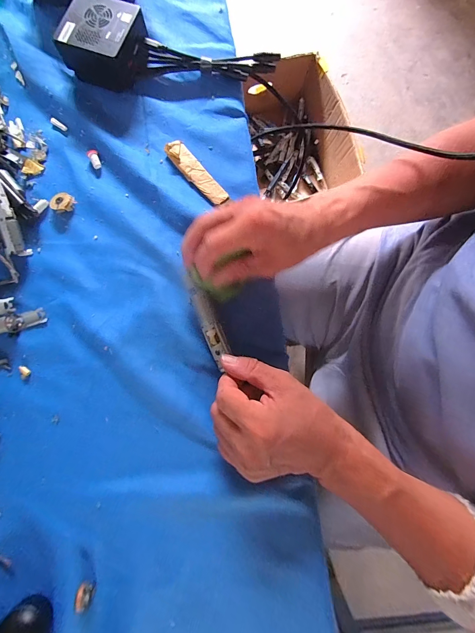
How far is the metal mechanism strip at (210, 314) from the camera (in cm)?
29.1
